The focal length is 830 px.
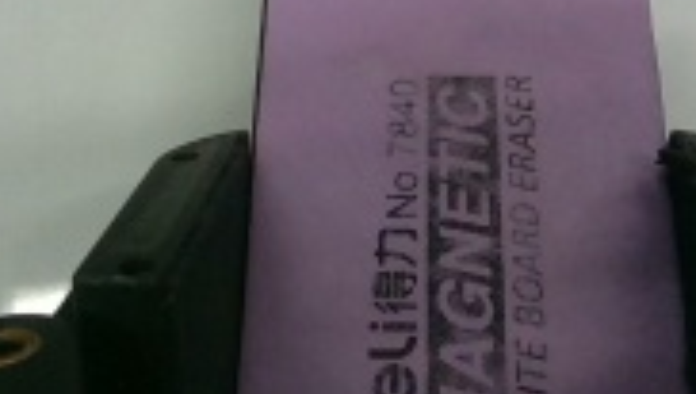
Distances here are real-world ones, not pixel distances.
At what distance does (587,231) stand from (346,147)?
2.7 cm

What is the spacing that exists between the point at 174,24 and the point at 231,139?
0.064 meters

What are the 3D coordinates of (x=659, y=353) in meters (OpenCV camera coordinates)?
(0.031, 0.015, 0.081)

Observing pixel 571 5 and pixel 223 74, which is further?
pixel 223 74

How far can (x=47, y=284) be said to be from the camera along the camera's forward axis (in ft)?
0.432

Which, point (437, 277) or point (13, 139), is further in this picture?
point (13, 139)

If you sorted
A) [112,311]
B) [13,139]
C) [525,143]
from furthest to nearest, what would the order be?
[13,139], [525,143], [112,311]

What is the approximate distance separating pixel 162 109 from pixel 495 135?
0.072m

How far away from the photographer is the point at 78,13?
0.498ft

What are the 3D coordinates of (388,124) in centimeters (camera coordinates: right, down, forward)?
(0.4, -0.8, 9.0)

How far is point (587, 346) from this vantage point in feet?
0.267

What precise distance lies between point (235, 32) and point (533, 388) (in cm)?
9.2

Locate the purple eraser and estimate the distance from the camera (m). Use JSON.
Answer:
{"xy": [468, 265], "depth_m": 0.084}

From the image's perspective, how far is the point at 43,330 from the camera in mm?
68

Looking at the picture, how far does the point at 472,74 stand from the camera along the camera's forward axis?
92 millimetres

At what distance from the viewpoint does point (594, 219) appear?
8.6cm

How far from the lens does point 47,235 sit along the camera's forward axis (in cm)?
13.5

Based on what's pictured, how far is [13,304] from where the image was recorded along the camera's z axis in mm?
131
